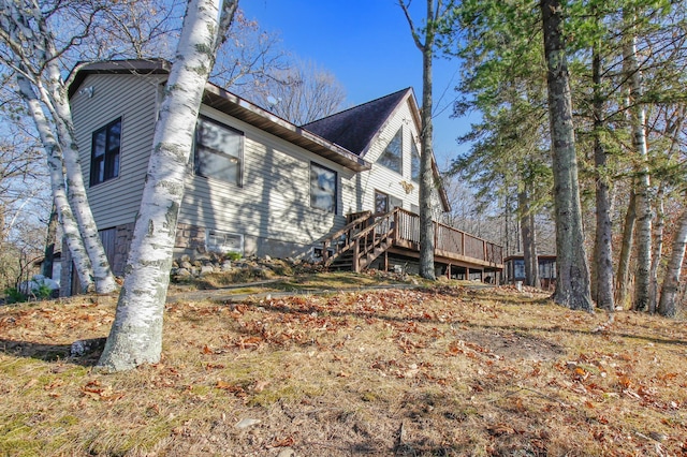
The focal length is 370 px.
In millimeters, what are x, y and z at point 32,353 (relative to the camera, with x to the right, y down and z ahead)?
(-2699, 1086, 3244)

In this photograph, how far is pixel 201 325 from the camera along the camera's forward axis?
14.0ft

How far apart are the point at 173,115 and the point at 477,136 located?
1043 centimetres

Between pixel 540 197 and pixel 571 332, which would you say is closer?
pixel 571 332

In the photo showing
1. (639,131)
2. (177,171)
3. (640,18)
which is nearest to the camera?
(177,171)

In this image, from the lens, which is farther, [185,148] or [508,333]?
[508,333]

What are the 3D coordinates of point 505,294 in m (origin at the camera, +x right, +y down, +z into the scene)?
(3.66, 1.50, 8.47)

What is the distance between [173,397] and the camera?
2.60m

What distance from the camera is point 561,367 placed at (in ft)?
12.0

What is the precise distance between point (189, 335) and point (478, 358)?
9.69ft

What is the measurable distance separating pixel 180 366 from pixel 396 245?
907 centimetres

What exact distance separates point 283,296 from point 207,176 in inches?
187

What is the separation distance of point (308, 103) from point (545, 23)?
21309 mm

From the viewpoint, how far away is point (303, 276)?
8992 millimetres

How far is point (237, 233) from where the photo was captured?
9.78 metres

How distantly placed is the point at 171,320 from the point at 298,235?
7189mm

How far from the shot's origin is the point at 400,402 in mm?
2617

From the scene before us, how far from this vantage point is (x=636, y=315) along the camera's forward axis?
7.76 meters

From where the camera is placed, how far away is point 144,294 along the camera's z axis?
3.03m

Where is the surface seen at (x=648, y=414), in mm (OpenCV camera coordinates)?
(2192, 1337, 2682)

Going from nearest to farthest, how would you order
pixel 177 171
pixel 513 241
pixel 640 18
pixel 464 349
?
pixel 177 171 → pixel 464 349 → pixel 640 18 → pixel 513 241

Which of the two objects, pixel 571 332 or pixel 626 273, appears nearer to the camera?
pixel 571 332

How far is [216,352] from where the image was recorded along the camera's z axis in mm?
3510
